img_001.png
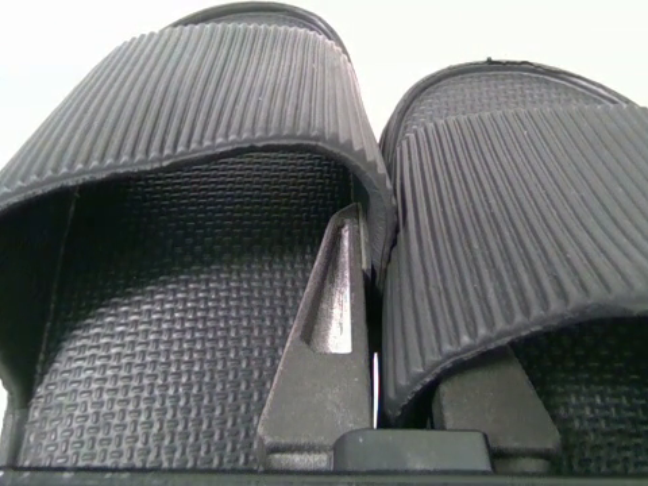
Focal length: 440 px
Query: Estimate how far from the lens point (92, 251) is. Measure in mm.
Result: ~114 mm
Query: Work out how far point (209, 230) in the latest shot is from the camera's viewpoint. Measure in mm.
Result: ~127 mm
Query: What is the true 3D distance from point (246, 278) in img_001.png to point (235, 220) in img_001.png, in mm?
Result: ~22 mm
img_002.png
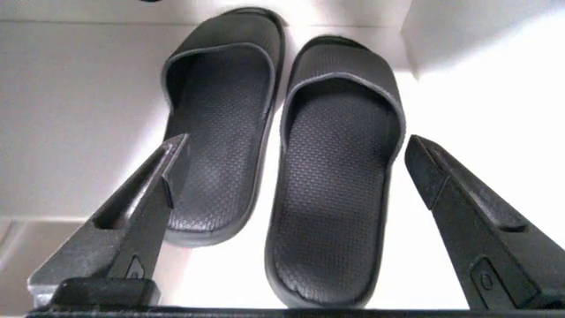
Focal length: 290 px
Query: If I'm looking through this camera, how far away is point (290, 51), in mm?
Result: ~294 mm
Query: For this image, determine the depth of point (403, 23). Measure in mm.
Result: ~298 mm
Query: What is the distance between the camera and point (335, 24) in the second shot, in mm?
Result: ~313 mm
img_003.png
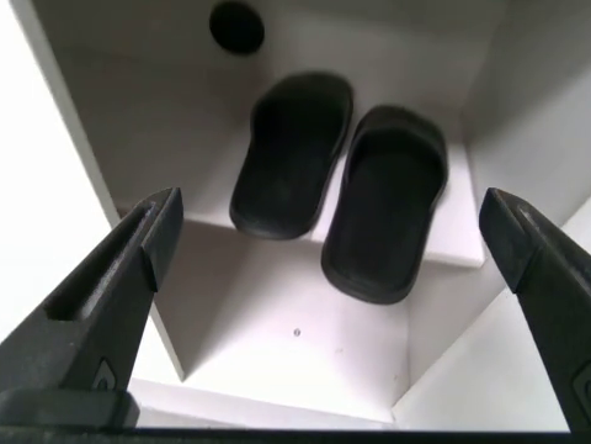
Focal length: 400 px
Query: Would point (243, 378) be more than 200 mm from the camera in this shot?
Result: yes
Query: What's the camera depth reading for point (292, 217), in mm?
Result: ~315 mm
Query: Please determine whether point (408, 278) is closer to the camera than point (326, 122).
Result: yes
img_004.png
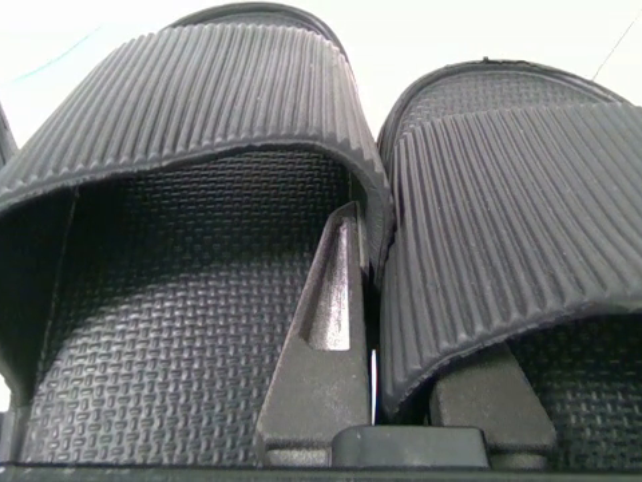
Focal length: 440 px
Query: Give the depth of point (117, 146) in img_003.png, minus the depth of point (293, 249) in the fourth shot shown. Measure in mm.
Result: 258 mm
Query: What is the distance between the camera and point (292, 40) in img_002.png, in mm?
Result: ~303 mm
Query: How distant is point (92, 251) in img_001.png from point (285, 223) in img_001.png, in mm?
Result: ~49 mm
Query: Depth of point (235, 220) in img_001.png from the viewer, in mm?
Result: ~128 mm
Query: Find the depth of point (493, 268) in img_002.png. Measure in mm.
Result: ~79 mm
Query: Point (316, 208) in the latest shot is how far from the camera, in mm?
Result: ~127 mm
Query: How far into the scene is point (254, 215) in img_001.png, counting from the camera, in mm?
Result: ~129 mm
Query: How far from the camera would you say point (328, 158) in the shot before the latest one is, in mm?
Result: ~351 mm
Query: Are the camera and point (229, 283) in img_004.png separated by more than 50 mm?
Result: yes
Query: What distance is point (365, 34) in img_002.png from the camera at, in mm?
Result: ~308 mm
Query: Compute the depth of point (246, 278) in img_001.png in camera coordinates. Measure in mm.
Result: ~113 mm
